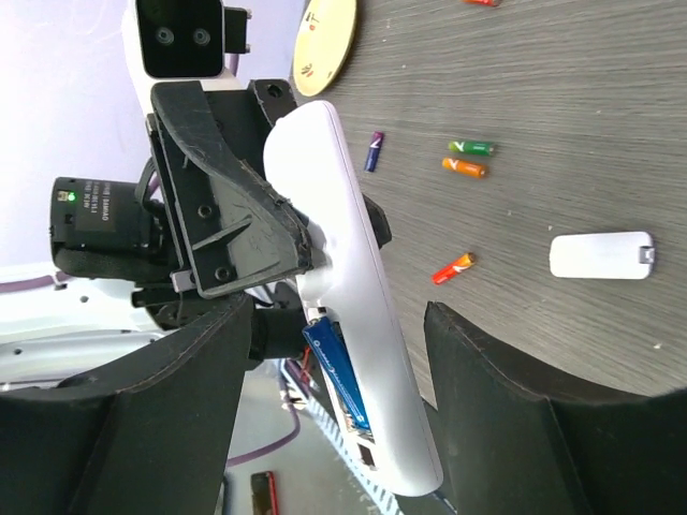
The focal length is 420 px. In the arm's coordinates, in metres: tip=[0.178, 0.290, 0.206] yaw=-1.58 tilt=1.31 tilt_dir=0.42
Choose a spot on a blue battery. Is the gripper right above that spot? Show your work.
Blue battery: at (320, 335)
Going straight down, the gripper lands at: (607, 322)
Offset right in the picture ≈ -0.001 m
Offset up in the picture ≈ -0.010 m
Picture right, in the arm's axes = (cos(yaw), sin(yaw)) = (cos(-1.58), sin(-1.58)) = (-0.009, -1.000)
Picture up, in the arm's axes = (-sin(yaw), cos(yaw)) = (1.000, -0.009)
Move = offset right · picture right + offset up · picture up = -0.001 · (-0.009, -1.000) + (-0.010) · (1.000, -0.009) = (-0.010, 0.001) m
New position = tip + move = (0.178, 0.290) + (-0.010, 0.001) = (0.168, 0.291) m
Length of the move = √((-0.010)² + 0.001²) = 0.010 m
Lined up (within 0.02 m)? 0.010 < 0.02, so yes
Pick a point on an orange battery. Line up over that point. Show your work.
Orange battery: at (466, 260)
Going straight down, the gripper lands at: (607, 322)
Offset right in the picture ≈ -0.092 m
Offset up in the picture ≈ 0.051 m
Picture right, in the arm's axes = (cos(yaw), sin(yaw)) = (cos(-1.58), sin(-1.58)) = (-0.009, -1.000)
Picture up, in the arm's axes = (-sin(yaw), cos(yaw)) = (1.000, -0.009)
Move = offset right · picture right + offset up · picture up = -0.092 · (-0.009, -1.000) + 0.051 · (1.000, -0.009) = (0.052, 0.092) m
New position = tip + move = (0.178, 0.290) + (0.052, 0.092) = (0.230, 0.382) m
Length of the move = √(0.052² + 0.092²) = 0.106 m
Already lined up (within 0.02 m)? 0.106 ≥ 0.02, so no
